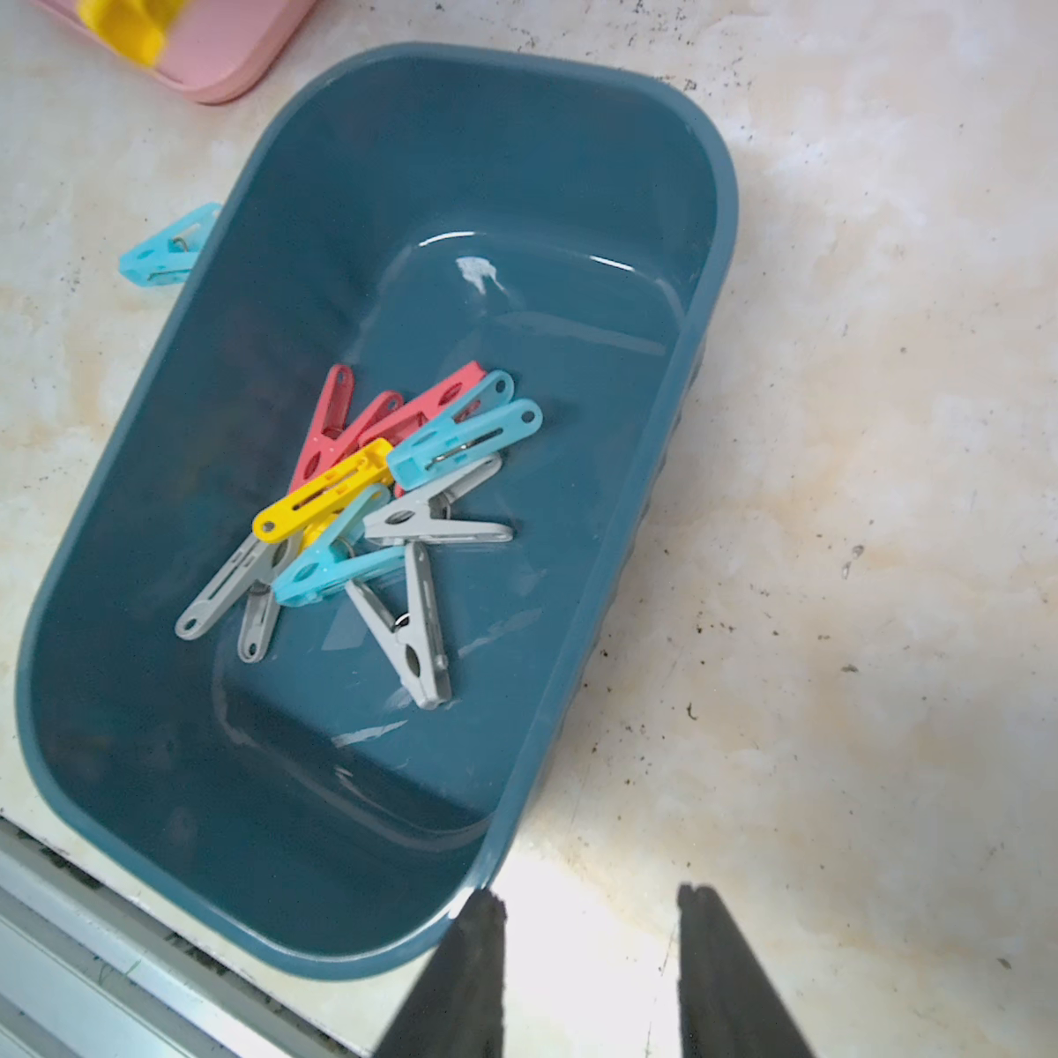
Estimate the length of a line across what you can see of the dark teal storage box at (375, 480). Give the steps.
True size ≈ 25.1 cm
Edge pixels: (191, 913), (554, 61)
Apparent size = √((554 - 191)² + (913 - 61)²) = 926 px
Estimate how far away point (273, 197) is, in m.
0.212
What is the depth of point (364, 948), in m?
0.146
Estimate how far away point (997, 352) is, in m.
0.195
